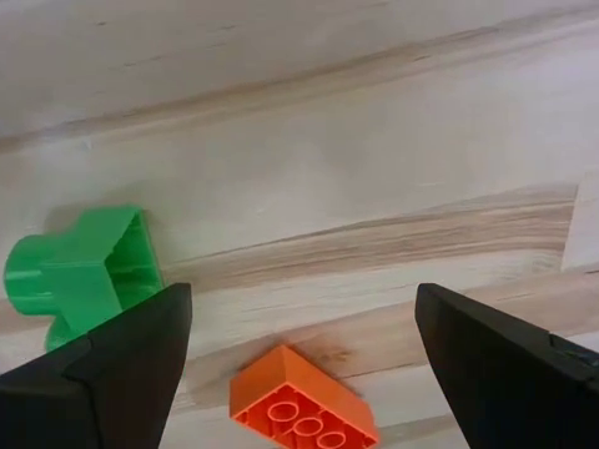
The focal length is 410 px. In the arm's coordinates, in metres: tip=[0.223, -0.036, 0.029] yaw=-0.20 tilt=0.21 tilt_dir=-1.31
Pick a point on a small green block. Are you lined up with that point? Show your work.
Small green block: pixel (81, 270)
Where the gripper would land: (287, 224)
Error right in the image ≈ -0.061 m
Error up in the image ≈ 0.007 m (measured parallel to the ground, though from here the point appears below the landing spot)
Image right, in the arm's axes = (cos(yaw), sin(yaw)) = (cos(-0.20), sin(-0.20)) = (0.980, -0.199)
Image up, in the arm's axes = (-sin(yaw), cos(yaw)) = (0.199, 0.980)
Move = error right × image right + error up × image up = -0.061 × (0.980, -0.199) + 0.007 × (0.199, 0.980) = (-0.058, 0.019) m
Target = tip + move = (0.223, -0.036) + (-0.058, 0.019) = (0.165, -0.017) m
Length of the move = √((-0.058)² + 0.019²) = 0.061 m
Lined up (within 0.02 m)? 0.061 ≥ 0.02, so no
